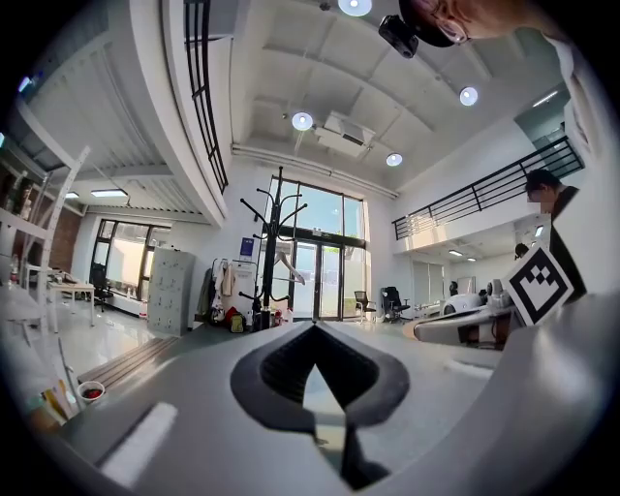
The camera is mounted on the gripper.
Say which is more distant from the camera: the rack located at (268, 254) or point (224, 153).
point (224, 153)
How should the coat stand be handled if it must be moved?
Remove anything hanging from it, then grip its central post firmly and keep it upright while moving it.
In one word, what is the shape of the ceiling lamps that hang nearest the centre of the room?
Round
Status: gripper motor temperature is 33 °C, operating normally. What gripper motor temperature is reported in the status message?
33 °C
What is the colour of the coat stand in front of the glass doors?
The coat stand is black.
